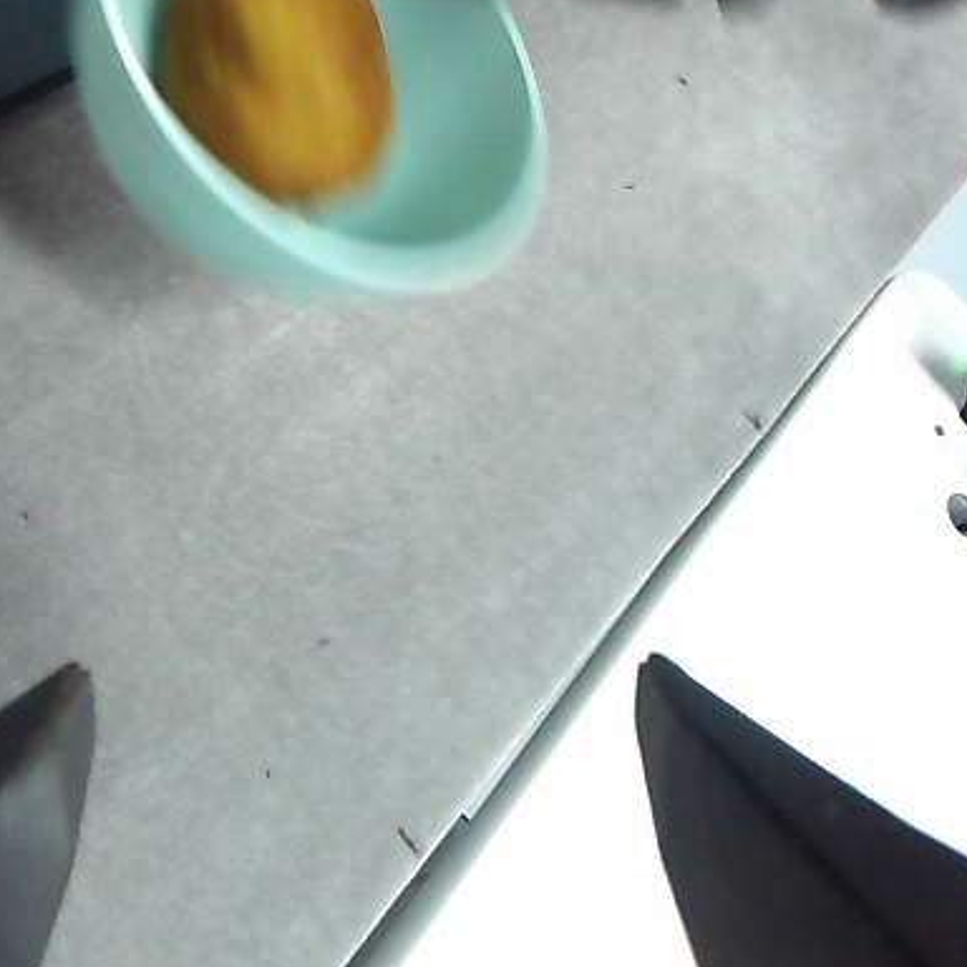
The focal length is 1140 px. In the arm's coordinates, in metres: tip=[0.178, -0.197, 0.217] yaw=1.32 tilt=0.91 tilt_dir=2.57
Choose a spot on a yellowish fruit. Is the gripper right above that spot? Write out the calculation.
Yellowish fruit: pixel (278, 64)
Going straight down, the gripper lands at: (78, 880)
Gap right in the picture ≈ 0.016 m
Gap up in the picture ≈ 0.193 m
Picture right, in the arm's axes = (cos(yaw), sin(yaw)) = (cos(1.32), sin(1.32)) = (0.248, 0.969)
Picture up, in the arm's axes = (-sin(yaw), cos(yaw)) = (-0.969, 0.248)
Move = gap right × picture right + gap up × picture up = 0.016 × (0.248, 0.969) + 0.193 × (-0.969, 0.248) = (-0.183, 0.063) m
New position = tip + move = (0.178, -0.197) + (-0.183, 0.063) = (-0.005, -0.134) m
Length of the move = √((-0.183)² + 0.063²) = 0.194 m
Lined up (within 0.02 m)? 0.194 ≥ 0.02, so no
